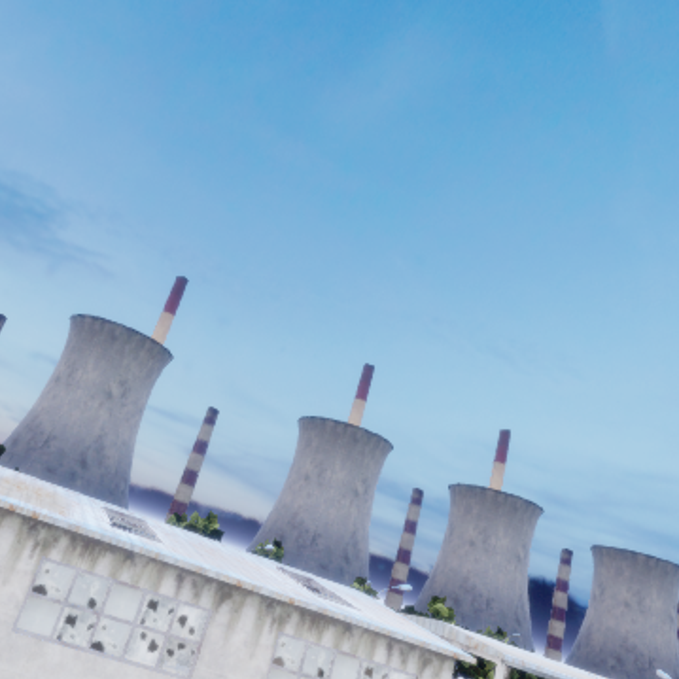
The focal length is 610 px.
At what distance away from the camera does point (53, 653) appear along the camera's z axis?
16.5 metres

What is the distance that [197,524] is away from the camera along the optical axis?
6286 centimetres

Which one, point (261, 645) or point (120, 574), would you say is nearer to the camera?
point (120, 574)

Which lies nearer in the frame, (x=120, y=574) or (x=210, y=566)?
(x=120, y=574)

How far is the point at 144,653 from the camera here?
3213 centimetres

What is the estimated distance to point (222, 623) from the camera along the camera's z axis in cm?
1905

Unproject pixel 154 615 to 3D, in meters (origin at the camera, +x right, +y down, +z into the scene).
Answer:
(-10.54, 15.48, 32.75)

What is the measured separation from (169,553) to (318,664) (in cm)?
1455

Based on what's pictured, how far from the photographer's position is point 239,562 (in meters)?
23.2

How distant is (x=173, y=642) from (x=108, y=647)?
3517mm

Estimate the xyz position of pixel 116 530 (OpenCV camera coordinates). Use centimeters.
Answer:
(-743, 633, 1906)

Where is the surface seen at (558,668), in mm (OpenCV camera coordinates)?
(15213, 23801, 46502)

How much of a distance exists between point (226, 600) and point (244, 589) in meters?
0.71

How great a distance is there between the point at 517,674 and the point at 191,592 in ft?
235

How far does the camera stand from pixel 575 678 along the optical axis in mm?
44440

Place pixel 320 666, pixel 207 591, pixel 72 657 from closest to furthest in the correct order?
pixel 72 657
pixel 207 591
pixel 320 666

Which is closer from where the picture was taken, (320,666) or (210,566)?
(210,566)

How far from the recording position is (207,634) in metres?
18.7

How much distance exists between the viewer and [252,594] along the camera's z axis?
1971 cm

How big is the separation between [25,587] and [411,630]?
46.0 feet

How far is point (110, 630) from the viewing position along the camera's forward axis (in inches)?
1241

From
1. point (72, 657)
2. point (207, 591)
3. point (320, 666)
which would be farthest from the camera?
point (320, 666)

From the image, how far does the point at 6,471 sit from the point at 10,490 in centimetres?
477
